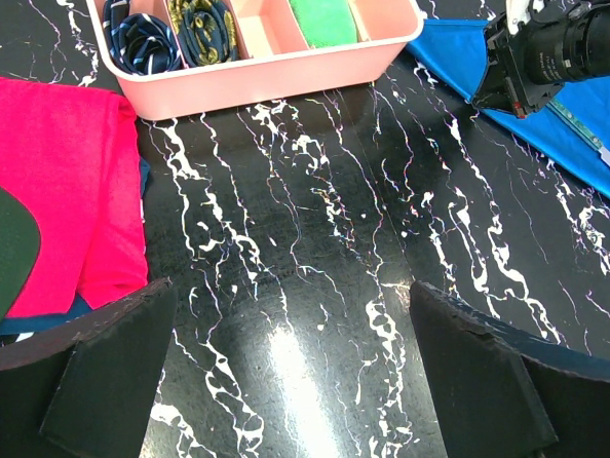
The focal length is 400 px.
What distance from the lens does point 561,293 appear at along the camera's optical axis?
458mm

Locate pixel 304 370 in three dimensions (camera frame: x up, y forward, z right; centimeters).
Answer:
(-13.2, 37.0, -0.1)

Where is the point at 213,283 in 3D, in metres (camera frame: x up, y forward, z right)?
(-0.051, 0.372, -0.086)

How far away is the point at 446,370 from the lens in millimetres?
115

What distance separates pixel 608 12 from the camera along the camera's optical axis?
32.0cm

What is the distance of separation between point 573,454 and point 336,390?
1.075 feet

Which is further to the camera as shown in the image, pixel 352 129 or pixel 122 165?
pixel 352 129

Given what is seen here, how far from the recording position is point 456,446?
0.351 ft

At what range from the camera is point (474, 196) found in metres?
0.466

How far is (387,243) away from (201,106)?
23.6 centimetres

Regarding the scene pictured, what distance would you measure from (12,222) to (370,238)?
320 millimetres

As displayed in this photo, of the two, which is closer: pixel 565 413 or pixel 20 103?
pixel 565 413

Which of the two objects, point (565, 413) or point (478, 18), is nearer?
point (565, 413)

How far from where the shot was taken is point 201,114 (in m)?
0.415

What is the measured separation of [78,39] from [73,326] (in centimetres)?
42.0

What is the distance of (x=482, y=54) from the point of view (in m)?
0.527

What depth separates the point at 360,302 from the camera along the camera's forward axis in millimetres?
400

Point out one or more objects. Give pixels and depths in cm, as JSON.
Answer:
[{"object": "slim teal-green strip", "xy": [576, 125], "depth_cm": 52.8}, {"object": "red cloth", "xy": [64, 185], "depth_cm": 33.5}, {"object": "napkin", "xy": [453, 45], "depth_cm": 51.6}]
